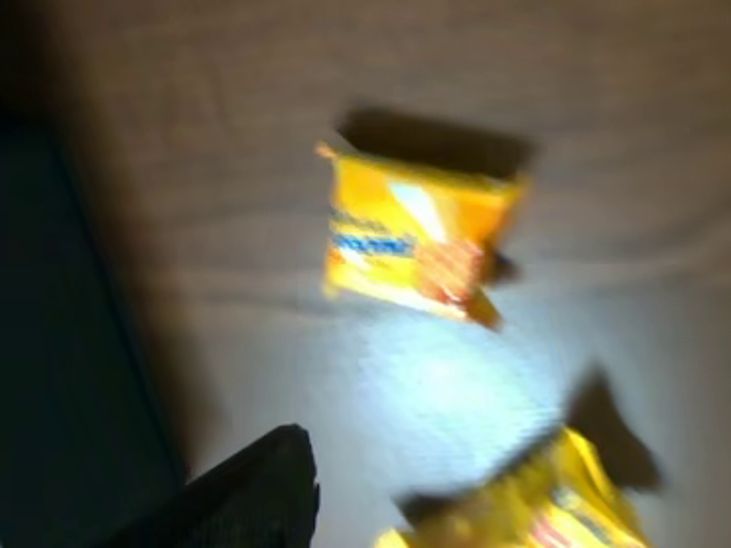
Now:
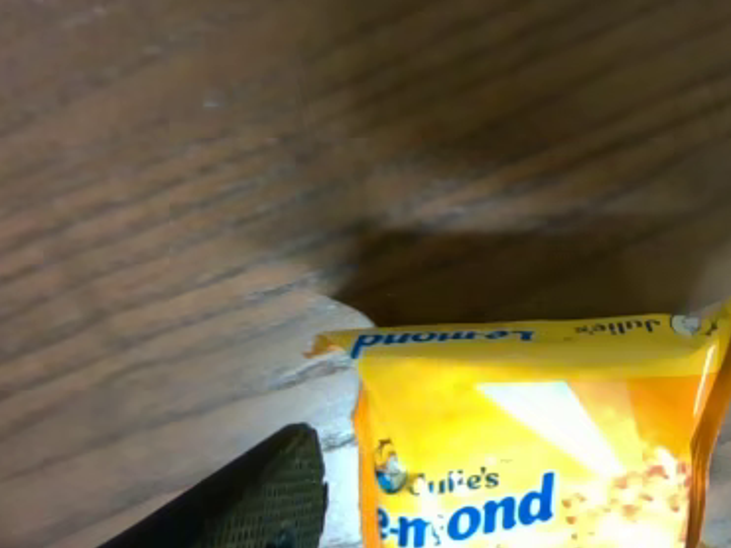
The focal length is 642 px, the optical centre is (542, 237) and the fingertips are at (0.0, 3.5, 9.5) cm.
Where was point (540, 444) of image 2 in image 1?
[412, 220]
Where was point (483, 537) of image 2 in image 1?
[377, 257]
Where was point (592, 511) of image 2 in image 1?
[430, 259]
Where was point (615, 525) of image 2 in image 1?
[440, 268]
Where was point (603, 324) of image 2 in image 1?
[458, 174]
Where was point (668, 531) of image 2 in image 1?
[463, 278]
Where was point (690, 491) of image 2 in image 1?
[479, 263]
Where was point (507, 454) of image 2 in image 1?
[396, 220]
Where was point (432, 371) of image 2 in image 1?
[372, 174]
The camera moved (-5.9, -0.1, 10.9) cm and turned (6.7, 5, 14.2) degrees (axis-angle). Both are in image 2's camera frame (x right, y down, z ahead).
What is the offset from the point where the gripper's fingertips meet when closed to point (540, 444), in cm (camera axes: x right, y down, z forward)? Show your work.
In image 1: (412, 220)
Lens distortion: small
With the camera's turn undone = (412, 220) rotated by (-6.7, -5, -14.2) degrees = (361, 335)
Parallax in x = 361 - 540 = -179 px
Pixels from centre = 361 - 542 = -181 px
Depth = (focal length * move right - pixels from centre * move ahead) / parallax = (642 * (-5.9) - (-181) * 10.9) / (-179) = (-3787.8 - (-1972.9)) / (-179) = -1814.9 / (-179) = 10.1 cm
Right of the camera = (x - centre x) * depth / focal length = (540 - 542) * 10.1 / 642 = 0.0 cm
Down from the camera = (y - centre y) * depth / focal length = (444 - 237) * 10.1 / 642 = 3.3 cm
From the fingertips = (right, down, depth) - fingertips = (0.0, 3.3, 10.1) - (0.0, 3.5, 9.5) = (0.0, -0.2, 0.6) cm
Between the fingers? maybe
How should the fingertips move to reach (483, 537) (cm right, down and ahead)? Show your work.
In image 1: (377, 257)
Lens distortion: small
With the camera's turn undone = (377, 257) rotated by (-6.7, -5, -14.2) degrees = (333, 382)
Parallax in y = 382 - 537 = -155 px
Pixels from centre = 382 - 237 = 145 px
Depth = (focal length * move down - pixels from centre * move ahead) / parallax = (642 * (-0.1) - 145 * 10.9) / (-155) = (-64.2 - 1580.5) / (-155) = -1644.7 / (-155) = 10.6 cm
Right of the camera = (x - centre x) * depth / focal length = (483 - 542) * 10.6 / 642 = -1.0 cm
Down from the camera = (y - centre y) * depth / focal length = (537 - 237) * 10.6 / 642 = 5.0 cm
From the fingertips = (right, down, depth) - fingertips = (-1.0, 5.0, 10.6) - (0.0, 3.5, 9.5) = (-1.0, 1.5, 1.1) cm
Between the fingers? no
